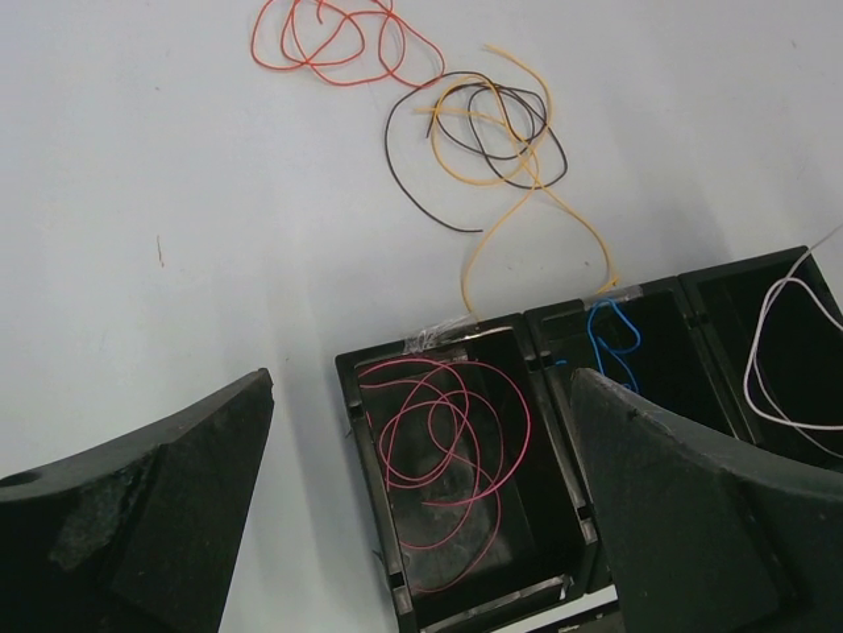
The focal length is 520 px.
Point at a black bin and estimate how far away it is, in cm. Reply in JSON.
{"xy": [536, 563], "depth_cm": 34.8}
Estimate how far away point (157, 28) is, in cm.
43.1
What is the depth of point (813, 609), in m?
0.062
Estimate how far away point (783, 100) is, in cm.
54.4
